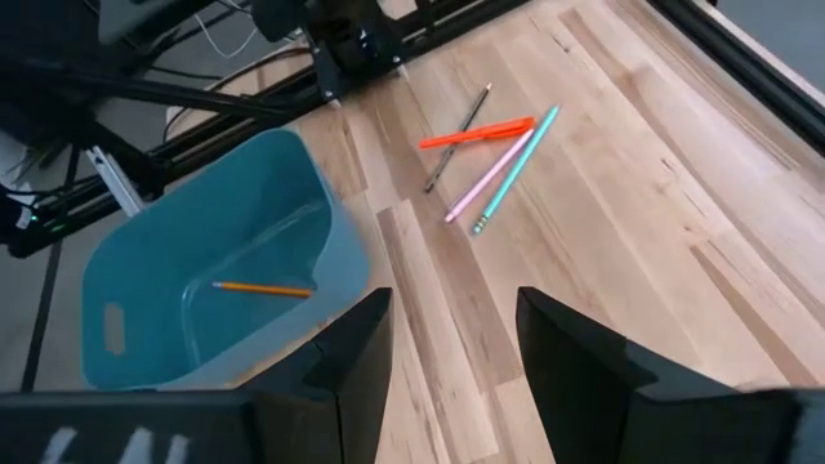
Viewed in portrait after a clockwise quarter-turn, does the teal pencil at (554, 111) lie toward the bottom or top?
bottom
Which side of the teal pencil at (554, 111) is its far side from the gripper, left or right, as the camera sees it?
right
